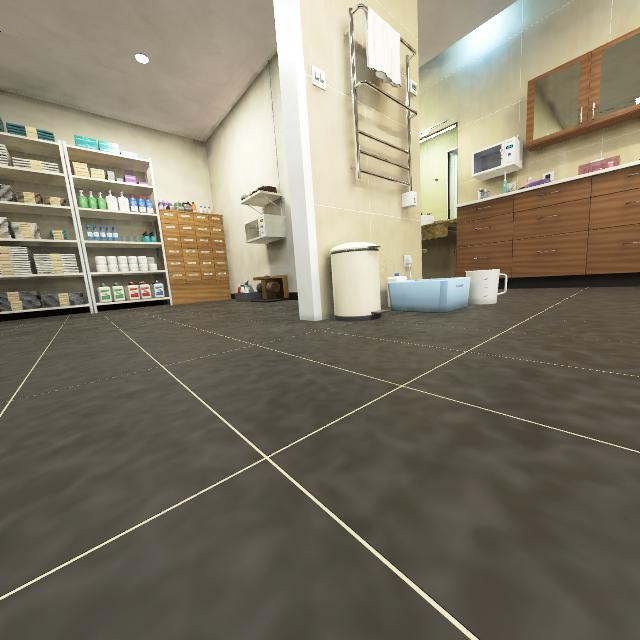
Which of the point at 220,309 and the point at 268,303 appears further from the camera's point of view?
the point at 268,303

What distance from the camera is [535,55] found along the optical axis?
257.0cm

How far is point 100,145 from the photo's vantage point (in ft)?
11.124

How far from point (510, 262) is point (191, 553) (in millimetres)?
3058

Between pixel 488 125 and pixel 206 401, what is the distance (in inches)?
150.58

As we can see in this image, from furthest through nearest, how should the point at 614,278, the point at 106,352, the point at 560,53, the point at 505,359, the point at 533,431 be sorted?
1. the point at 560,53
2. the point at 614,278
3. the point at 106,352
4. the point at 505,359
5. the point at 533,431

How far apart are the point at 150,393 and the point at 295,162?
125.3 cm

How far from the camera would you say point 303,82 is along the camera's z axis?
51.67 inches

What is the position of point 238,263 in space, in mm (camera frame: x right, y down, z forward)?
(-1251, -867, 4244)

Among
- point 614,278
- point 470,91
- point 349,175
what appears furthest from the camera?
point 470,91

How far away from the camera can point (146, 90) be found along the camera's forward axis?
326.6cm

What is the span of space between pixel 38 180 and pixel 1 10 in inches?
58.96

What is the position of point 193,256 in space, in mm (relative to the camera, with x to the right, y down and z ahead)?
(-1902, -955, 4157)

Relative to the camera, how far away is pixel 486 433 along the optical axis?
0.366 metres

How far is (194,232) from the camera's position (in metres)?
4.144

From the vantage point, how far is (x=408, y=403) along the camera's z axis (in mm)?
466

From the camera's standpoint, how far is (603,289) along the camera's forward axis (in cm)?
198.8

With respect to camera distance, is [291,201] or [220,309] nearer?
[291,201]

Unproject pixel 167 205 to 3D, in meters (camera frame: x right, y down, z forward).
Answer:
(-2.261, -1.698, 4.099)

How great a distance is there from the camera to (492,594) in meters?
0.186

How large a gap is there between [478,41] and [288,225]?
2731 mm

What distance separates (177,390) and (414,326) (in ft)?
2.893

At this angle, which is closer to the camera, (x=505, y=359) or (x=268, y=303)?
(x=505, y=359)
